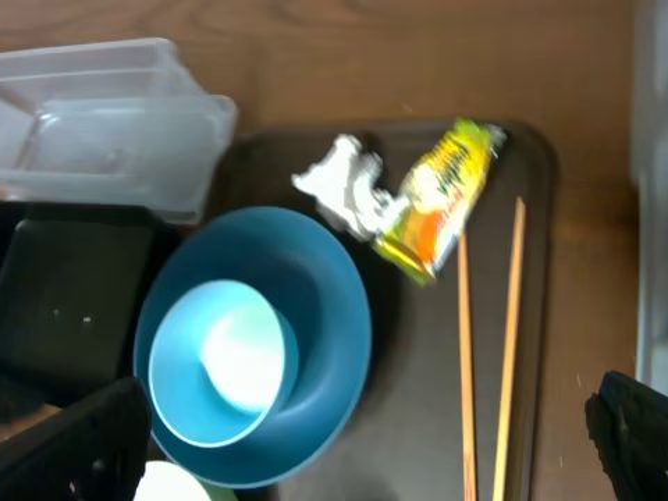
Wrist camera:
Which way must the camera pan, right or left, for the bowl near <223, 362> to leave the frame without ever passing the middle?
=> Right
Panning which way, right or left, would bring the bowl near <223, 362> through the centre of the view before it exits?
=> Left
